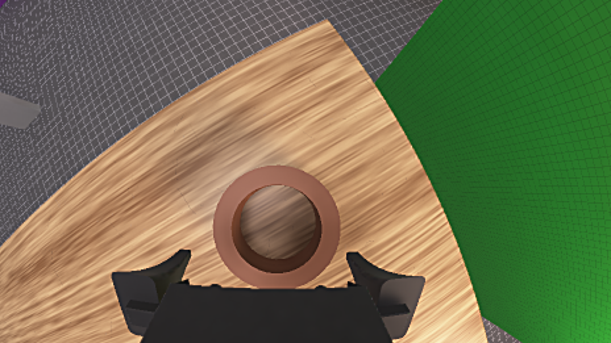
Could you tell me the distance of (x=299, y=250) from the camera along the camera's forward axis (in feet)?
0.899

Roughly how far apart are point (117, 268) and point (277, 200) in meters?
0.206

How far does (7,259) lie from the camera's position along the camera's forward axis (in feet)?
0.776

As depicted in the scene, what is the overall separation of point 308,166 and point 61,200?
1.032 ft

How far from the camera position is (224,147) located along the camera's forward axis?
10.79 inches

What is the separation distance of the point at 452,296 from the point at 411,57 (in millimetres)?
587

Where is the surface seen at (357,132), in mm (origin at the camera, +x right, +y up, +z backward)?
(54, 41, -285)

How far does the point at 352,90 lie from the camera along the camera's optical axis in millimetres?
287

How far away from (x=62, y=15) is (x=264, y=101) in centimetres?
199.6

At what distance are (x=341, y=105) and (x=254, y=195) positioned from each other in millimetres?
129

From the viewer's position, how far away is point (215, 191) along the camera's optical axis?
0.889 feet

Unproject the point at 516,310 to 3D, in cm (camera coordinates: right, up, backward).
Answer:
(71.0, -43.6, -65.0)

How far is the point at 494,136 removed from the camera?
52.2 cm

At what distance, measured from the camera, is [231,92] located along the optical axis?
278 mm

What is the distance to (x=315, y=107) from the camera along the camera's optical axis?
283mm

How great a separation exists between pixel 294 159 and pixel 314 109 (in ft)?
0.184

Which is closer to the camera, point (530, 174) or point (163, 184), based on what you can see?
point (163, 184)

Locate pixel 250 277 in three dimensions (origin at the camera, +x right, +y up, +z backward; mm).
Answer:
(-45, -91, -222)

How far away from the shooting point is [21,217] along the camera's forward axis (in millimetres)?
1030
